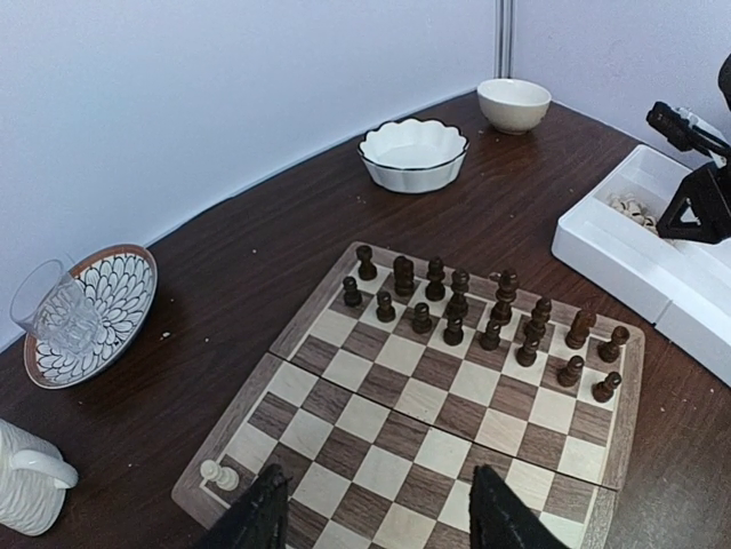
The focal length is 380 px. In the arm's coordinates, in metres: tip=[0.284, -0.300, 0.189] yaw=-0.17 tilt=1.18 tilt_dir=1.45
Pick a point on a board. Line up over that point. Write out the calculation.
Board: pixel (354, 395)
Where the gripper would land: (407, 538)
Gap right in the picture ≈ -0.035 m
Gap up in the picture ≈ 0.104 m
Picture right, in the arm's axes = (cos(yaw), sin(yaw)) = (cos(-0.17), sin(-0.17)) = (0.986, -0.169)
Picture up, in the arm's axes = (-sin(yaw), cos(yaw)) = (0.169, 0.986)
Move = gap right * picture right + gap up * picture up = -0.035 * (0.986, -0.169) + 0.104 * (0.169, 0.986) = (-0.017, 0.108) m
Goal = tip + move = (0.284, -0.300) + (-0.017, 0.108) = (0.267, -0.192) m
Length of the move = sqrt((-0.017)^2 + 0.108^2) = 0.109 m
Lined up before the move (within 0.02 m)? 0.109 >= 0.02, so no
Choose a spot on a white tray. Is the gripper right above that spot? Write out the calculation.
White tray: pixel (674, 280)
Where the gripper would land: (407, 538)
Gap right in the picture ≈ 0.296 m
Gap up in the picture ≈ 0.203 m
Picture right, in the arm's axes = (cos(yaw), sin(yaw)) = (cos(-0.17), sin(-0.17)) = (0.986, -0.169)
Picture up, in the arm's axes = (-sin(yaw), cos(yaw)) = (0.169, 0.986)
Move = gap right * picture right + gap up * picture up = 0.296 * (0.986, -0.169) + 0.203 * (0.169, 0.986) = (0.326, 0.150) m
Goal = tip + move = (0.284, -0.300) + (0.326, 0.150) = (0.610, -0.150) m
Length of the move = sqrt(0.326^2 + 0.150^2) = 0.359 m
Lined up (within 0.02 m)? 0.359 >= 0.02, so no
